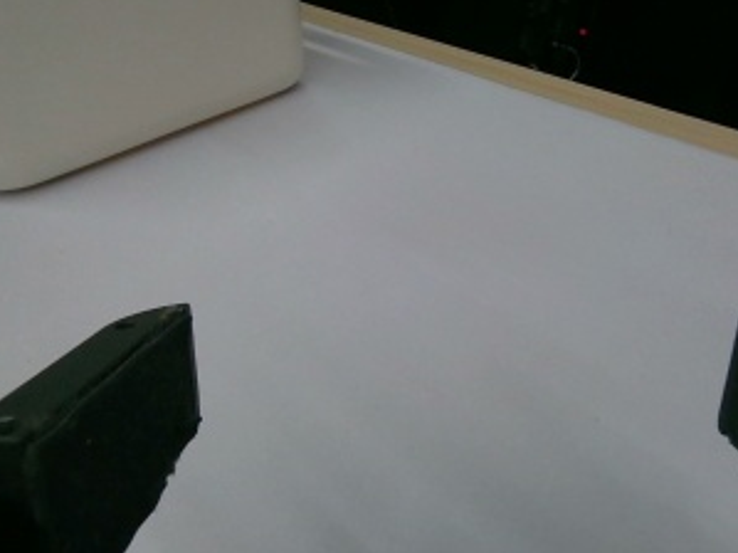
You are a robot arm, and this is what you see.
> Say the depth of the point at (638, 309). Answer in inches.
9.2 inches
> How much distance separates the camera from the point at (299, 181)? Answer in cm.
32.3 centimetres
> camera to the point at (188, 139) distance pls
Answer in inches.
14.5 inches
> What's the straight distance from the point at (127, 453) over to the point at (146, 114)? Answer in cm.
31.5 centimetres
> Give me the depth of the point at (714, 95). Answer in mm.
1271 millimetres
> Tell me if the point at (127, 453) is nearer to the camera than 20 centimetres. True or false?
true
